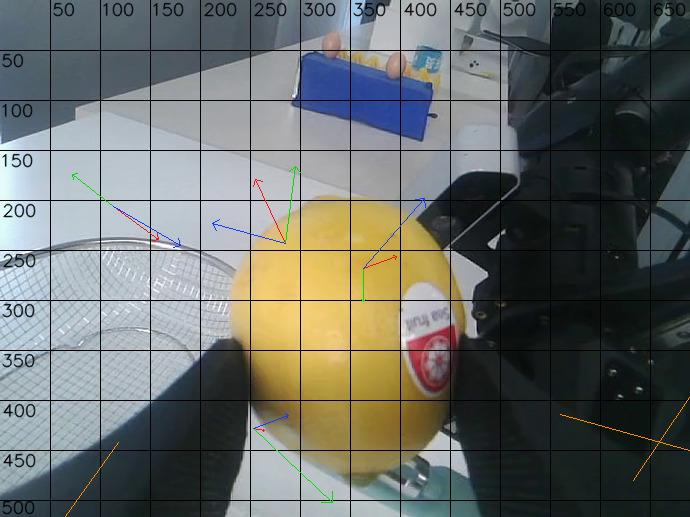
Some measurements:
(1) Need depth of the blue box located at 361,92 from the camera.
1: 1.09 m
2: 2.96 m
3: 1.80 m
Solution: 1: 1.09 m
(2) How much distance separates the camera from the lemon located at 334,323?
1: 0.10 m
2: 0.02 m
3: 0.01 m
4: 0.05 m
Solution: 1: 0.10 m
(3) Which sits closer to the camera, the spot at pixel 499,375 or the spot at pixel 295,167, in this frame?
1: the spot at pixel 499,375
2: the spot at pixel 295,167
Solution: 1: the spot at pixel 499,375
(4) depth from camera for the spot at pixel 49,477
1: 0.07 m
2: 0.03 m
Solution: 1: 0.07 m
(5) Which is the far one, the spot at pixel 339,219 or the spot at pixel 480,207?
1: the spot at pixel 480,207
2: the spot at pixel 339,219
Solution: 1: the spot at pixel 480,207
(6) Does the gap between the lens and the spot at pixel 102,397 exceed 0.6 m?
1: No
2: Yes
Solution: 1: No
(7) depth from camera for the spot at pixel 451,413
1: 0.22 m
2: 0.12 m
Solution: 2: 0.12 m
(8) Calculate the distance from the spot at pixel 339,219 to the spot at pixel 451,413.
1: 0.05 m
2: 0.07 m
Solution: 1: 0.05 m
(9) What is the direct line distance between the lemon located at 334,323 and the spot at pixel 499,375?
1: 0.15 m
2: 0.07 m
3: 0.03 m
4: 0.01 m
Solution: 3: 0.03 m
